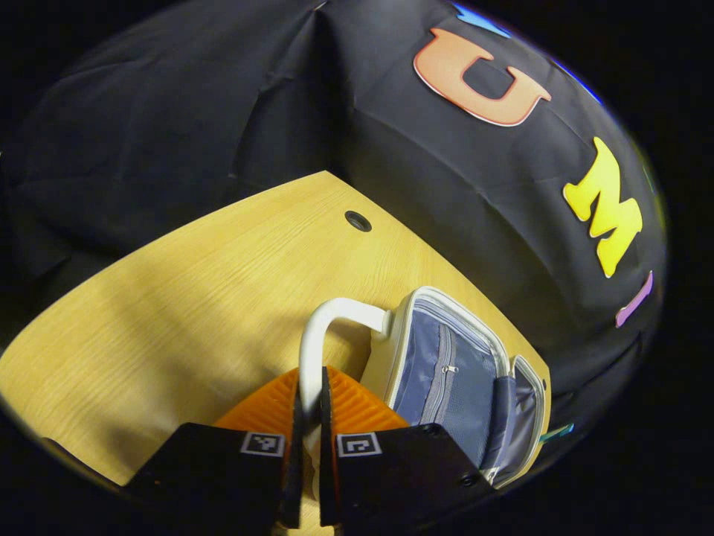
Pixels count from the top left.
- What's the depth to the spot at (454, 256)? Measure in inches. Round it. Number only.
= 20
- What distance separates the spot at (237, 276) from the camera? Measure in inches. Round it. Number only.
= 7
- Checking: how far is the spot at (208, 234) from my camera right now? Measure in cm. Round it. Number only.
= 19
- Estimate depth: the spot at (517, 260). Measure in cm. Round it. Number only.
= 47
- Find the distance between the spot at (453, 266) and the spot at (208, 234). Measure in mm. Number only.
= 494
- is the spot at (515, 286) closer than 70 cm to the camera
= Yes
